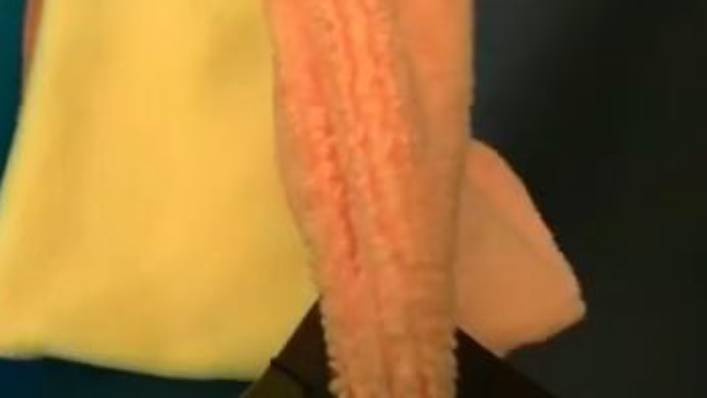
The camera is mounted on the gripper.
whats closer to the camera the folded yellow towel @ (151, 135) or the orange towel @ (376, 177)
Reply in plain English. It looks like the orange towel is nearer.
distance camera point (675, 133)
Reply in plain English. Estimated at 27.3 centimetres.
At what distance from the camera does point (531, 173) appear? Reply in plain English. Looks like 27.3 centimetres.
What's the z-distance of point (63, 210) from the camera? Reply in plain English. 23.1 centimetres or so.
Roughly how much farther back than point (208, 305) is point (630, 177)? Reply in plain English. Something like 5.4 centimetres.
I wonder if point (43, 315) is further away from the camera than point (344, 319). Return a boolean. true
